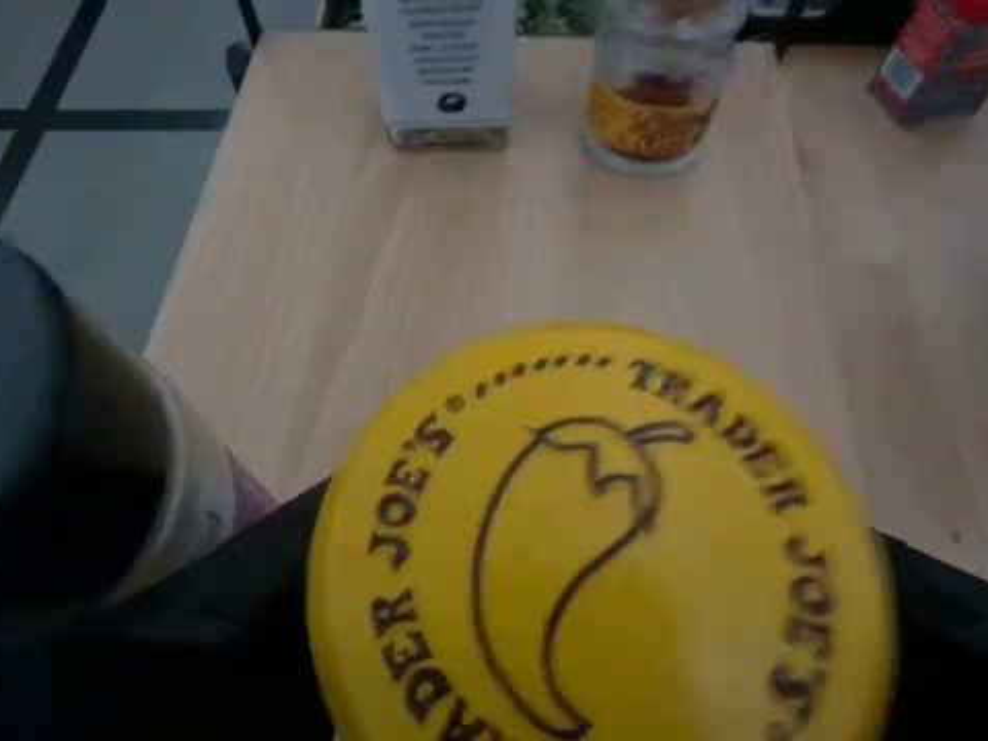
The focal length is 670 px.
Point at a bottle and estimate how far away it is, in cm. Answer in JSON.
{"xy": [665, 42], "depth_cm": 18.5}
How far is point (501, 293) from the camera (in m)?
0.182
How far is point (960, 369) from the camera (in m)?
0.332
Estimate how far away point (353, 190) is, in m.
0.201
